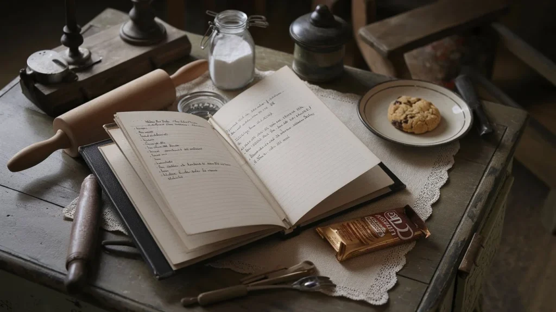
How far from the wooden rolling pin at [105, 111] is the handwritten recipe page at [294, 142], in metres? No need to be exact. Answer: Roughly 0.28 metres in a straight line.
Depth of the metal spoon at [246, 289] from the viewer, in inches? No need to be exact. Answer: Around 39 inches.
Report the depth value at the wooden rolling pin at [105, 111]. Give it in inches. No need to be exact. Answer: It's 47 inches away.
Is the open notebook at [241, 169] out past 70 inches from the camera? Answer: No
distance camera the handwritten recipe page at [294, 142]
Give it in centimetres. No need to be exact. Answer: About 116 centimetres.
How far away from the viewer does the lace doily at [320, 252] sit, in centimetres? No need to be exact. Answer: About 106 centimetres.
